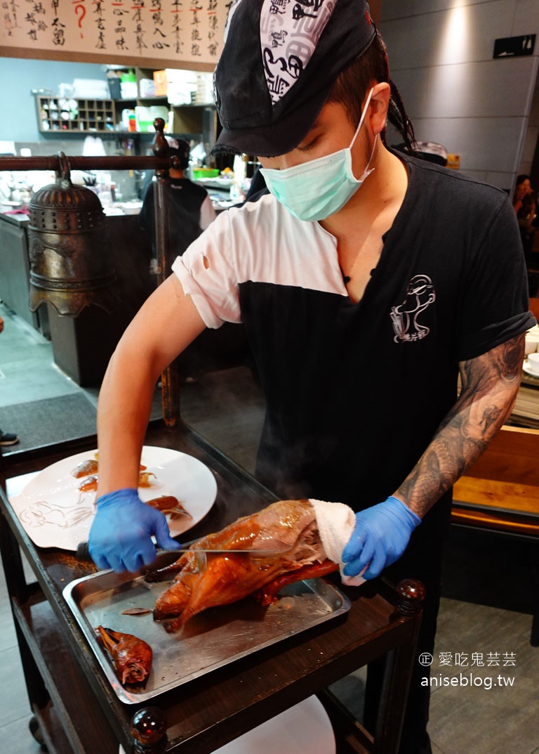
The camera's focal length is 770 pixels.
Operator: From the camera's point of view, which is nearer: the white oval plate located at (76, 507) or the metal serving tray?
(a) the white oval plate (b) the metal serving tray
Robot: b
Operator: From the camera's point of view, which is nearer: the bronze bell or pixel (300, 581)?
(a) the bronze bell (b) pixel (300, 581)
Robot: b
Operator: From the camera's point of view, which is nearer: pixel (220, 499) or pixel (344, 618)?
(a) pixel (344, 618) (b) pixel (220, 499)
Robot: a
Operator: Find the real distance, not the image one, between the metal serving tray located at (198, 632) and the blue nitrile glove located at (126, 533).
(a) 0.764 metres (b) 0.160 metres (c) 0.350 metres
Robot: b
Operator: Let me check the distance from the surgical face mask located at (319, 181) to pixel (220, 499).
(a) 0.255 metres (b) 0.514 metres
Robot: b
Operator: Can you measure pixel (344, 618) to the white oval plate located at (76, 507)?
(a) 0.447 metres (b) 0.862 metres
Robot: a
